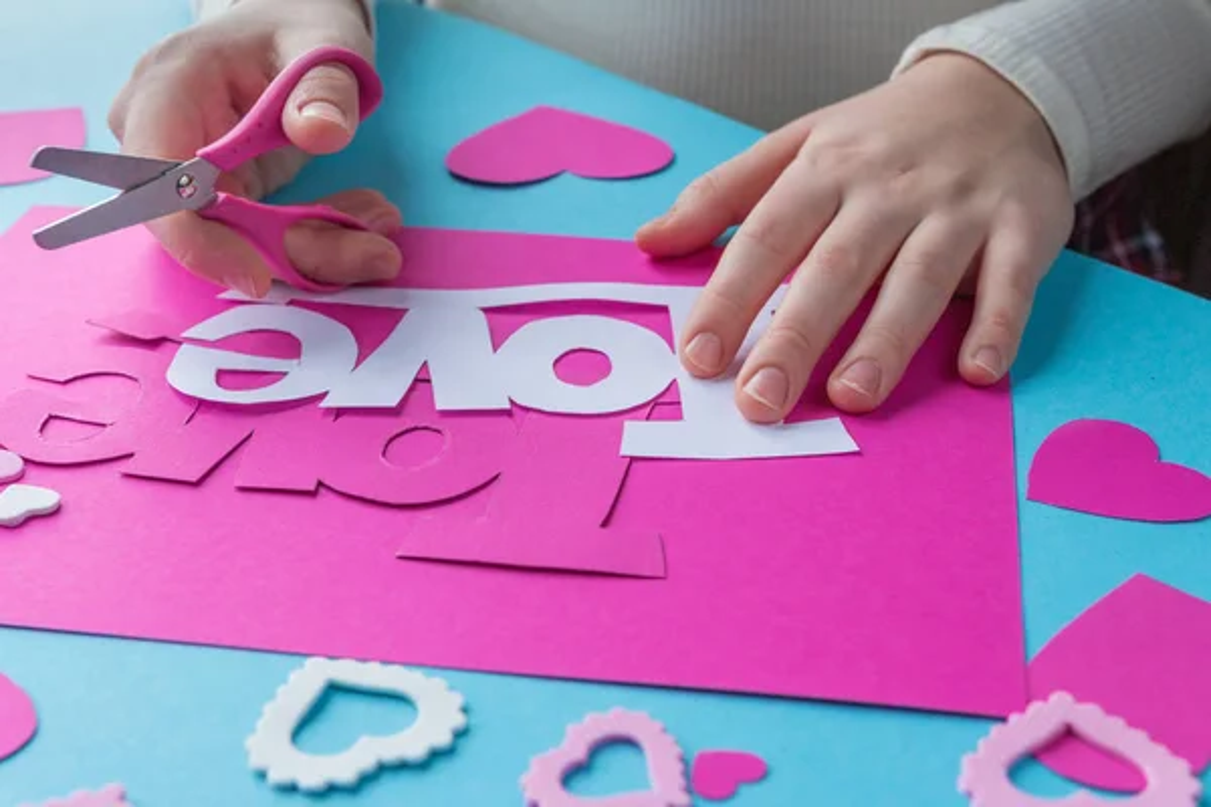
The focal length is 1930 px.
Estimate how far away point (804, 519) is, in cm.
51.5
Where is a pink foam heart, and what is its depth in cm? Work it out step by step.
Pixel: (556, 150)
Edge pixels: (447, 156), (669, 148)
Size in pixels = sqrt((669 - 447)^2 + (156 - 148)^2) = 222 px
True size ≈ 8.1 cm
Depth = focal length * true size / size in pixels = 1930 * 8.1 / 222 = 70.4 cm
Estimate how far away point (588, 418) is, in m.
0.56
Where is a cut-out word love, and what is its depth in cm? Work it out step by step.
Pixel: (507, 368)
Edge pixels: (186, 331), (840, 422)
Size in pixels = sqrt((840 - 186)^2 + (422 - 331)^2) = 660 px
True size ≈ 19.7 cm
Depth = focal length * true size / size in pixels = 1930 * 19.7 / 660 = 57.6 cm
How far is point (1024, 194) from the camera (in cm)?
61.9
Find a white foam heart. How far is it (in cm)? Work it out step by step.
Pixel: (364, 749)
Edge pixels: (245, 745), (461, 703)
Size in pixels = sqrt((461 - 245)^2 + (745 - 703)^2) = 220 px
True size ≈ 5.2 cm
Depth = focal length * true size / size in pixels = 1930 * 5.2 / 220 = 45.6 cm
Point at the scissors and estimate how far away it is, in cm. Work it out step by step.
Pixel: (204, 172)
Edge pixels: (35, 233), (378, 103)
Size in pixels = sqrt((378 - 35)^2 + (233 - 103)^2) = 367 px
True size ≈ 11.3 cm
Depth = focal length * true size / size in pixels = 1930 * 11.3 / 367 = 59.4 cm
